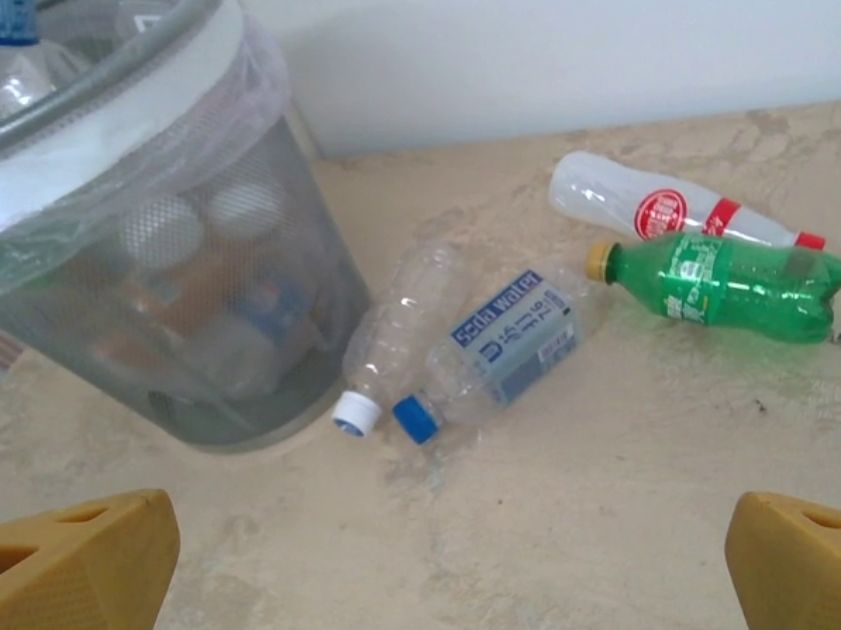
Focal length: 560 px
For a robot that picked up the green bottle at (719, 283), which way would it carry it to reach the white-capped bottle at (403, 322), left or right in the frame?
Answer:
left
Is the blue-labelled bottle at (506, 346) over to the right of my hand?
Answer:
Yes.
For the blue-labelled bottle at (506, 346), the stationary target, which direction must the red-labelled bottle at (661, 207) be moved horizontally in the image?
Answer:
left
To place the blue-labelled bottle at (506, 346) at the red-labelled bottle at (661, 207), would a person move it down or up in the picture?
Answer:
up
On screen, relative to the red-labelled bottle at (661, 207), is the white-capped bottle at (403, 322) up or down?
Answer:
down
